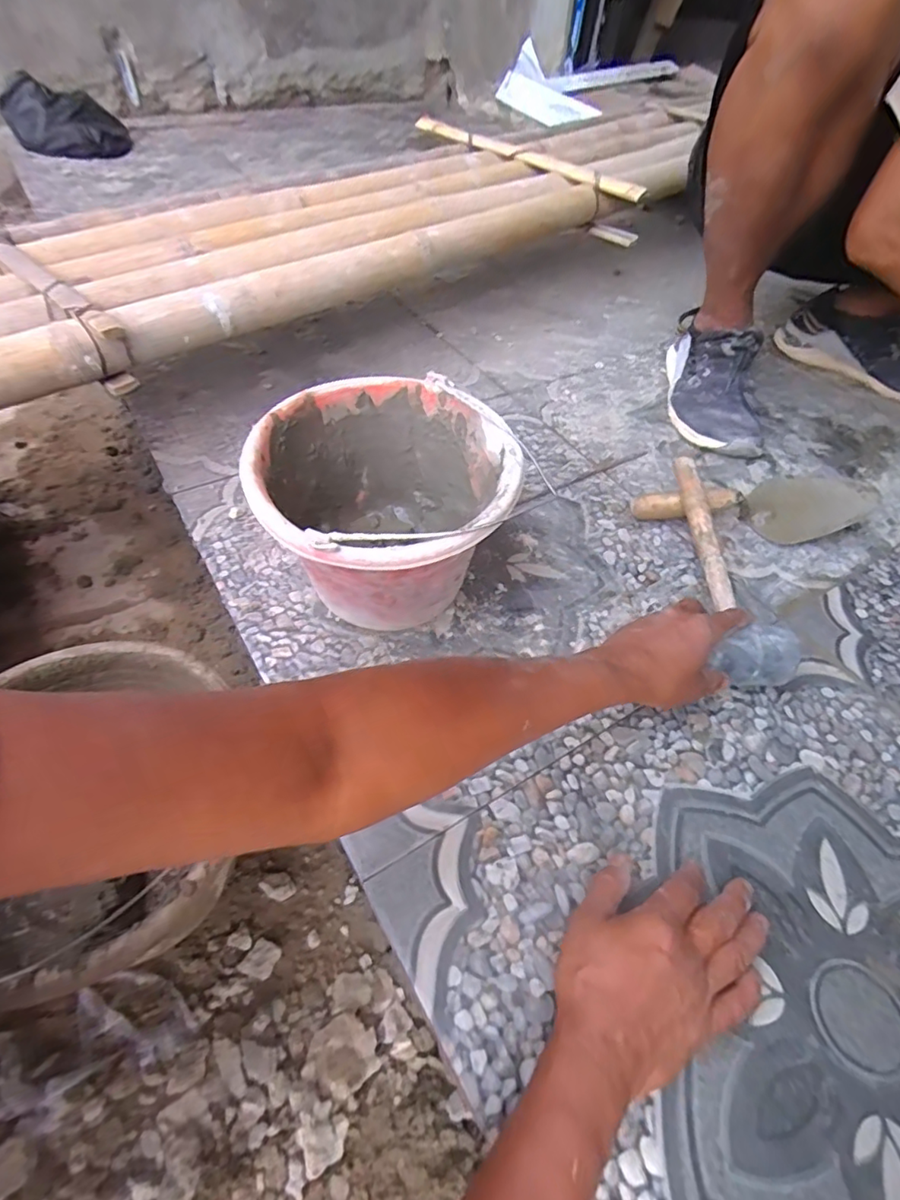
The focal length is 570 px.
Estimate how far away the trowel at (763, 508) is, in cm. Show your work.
Opposite edges: (633, 516), (877, 499)
Real size ~ 29.6 cm
Size in the image = sqrt((877 - 633)**2 + (516 - 499)**2) = 245 px
Depth = focal length * real size / size in the image = 570 * 29.6 / 245 = 68.9 cm
